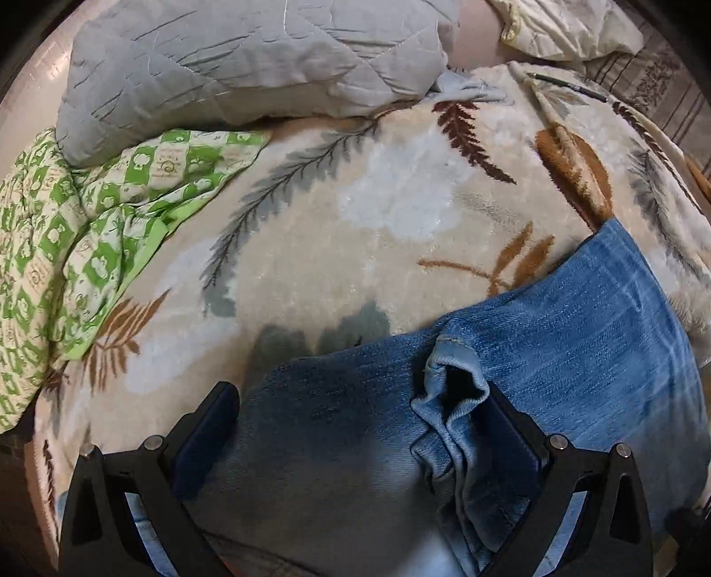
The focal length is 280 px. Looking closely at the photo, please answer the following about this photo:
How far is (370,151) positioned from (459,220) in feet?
0.326

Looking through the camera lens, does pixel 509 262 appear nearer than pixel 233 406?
No

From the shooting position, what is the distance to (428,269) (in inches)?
5.88

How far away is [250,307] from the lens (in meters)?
0.160

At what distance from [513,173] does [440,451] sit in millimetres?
196

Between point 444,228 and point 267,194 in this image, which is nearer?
point 444,228

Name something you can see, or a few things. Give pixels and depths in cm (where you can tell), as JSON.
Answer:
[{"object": "grey pillow", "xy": [248, 66]}, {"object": "loose hem", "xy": [449, 391], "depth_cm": 9.6}]

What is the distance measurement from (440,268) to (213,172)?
9.18 inches

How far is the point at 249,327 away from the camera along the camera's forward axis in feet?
0.505

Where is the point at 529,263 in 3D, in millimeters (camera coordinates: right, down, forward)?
(103, -16, 138)

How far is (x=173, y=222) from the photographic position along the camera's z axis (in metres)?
0.225

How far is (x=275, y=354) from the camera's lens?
142 mm

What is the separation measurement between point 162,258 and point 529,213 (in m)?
0.303

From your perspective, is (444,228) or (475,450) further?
(444,228)

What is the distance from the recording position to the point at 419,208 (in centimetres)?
17.1

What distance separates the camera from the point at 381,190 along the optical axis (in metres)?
0.184

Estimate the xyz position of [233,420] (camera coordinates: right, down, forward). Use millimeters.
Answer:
(-51, 55, 97)

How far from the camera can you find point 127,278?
0.203 m
